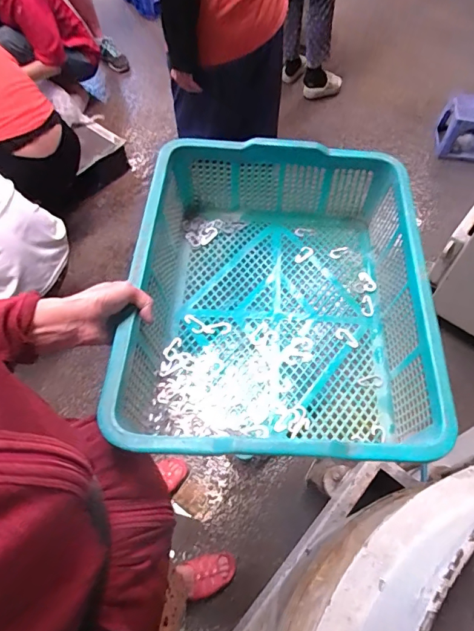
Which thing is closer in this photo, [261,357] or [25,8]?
[261,357]

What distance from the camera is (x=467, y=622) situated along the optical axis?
37.1cm

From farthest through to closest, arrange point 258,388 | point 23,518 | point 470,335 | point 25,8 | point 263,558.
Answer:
point 25,8
point 470,335
point 263,558
point 258,388
point 23,518

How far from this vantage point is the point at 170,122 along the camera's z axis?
229.3 cm

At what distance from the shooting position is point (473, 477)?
15.03 inches

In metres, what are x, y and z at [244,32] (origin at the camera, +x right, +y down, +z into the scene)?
(0.026, -0.760, 1.181)

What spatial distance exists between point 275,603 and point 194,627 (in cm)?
43.0

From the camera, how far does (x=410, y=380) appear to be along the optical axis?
0.511 meters

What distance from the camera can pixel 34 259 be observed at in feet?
4.324

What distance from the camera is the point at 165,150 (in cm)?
64.6

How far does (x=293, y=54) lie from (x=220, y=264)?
2.160 m

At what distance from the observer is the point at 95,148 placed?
2034mm

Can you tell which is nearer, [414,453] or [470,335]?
[414,453]

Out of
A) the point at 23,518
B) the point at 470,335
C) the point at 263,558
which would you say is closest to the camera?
the point at 23,518

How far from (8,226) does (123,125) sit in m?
1.239

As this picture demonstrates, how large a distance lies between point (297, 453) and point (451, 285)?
1.332 meters

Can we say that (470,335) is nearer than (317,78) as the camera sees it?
Yes

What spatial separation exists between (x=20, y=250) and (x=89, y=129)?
39.76 inches

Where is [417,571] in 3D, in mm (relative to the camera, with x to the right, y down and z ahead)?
(156, 222, 340)

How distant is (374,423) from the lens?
547 millimetres

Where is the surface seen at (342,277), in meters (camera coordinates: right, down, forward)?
(0.173, -0.062, 0.680)

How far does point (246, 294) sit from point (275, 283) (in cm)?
5.0

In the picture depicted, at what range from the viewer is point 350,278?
679 millimetres
